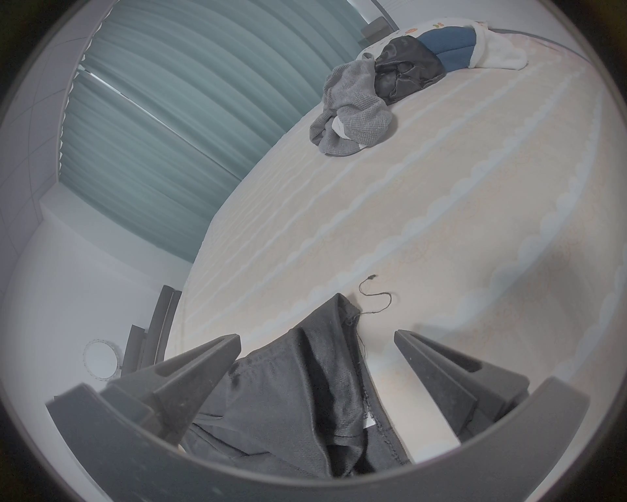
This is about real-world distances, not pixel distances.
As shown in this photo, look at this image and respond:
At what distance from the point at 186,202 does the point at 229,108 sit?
104.4 cm

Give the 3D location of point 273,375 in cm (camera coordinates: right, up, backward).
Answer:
(-4.0, -12.2, -14.3)

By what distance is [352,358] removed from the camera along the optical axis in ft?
0.370

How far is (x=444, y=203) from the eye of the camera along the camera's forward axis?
12.0 cm

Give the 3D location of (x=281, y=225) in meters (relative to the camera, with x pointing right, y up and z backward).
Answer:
(-0.057, 0.048, -0.302)

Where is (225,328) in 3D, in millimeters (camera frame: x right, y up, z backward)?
(-164, -143, -277)

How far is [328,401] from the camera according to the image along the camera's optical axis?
9.9cm

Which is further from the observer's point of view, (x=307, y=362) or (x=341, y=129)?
(x=341, y=129)

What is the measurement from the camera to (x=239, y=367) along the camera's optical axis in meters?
0.177

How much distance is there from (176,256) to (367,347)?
279.0cm

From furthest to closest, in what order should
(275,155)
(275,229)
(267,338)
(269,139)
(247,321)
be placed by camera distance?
(269,139) → (275,155) → (275,229) → (247,321) → (267,338)

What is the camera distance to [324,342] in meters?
0.127

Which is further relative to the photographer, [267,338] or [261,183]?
[261,183]

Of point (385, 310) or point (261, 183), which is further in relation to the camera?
point (261, 183)

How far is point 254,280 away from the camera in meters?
0.279

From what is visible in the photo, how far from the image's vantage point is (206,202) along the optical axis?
155.9 centimetres

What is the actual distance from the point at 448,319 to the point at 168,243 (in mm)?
2681

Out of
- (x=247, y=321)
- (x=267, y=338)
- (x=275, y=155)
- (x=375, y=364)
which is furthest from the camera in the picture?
(x=275, y=155)

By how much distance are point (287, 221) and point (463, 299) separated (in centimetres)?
26.6

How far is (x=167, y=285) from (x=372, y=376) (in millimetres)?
2642

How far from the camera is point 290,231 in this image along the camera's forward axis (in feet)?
0.882

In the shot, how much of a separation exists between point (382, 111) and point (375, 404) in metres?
0.332

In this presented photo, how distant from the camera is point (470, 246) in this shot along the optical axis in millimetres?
94
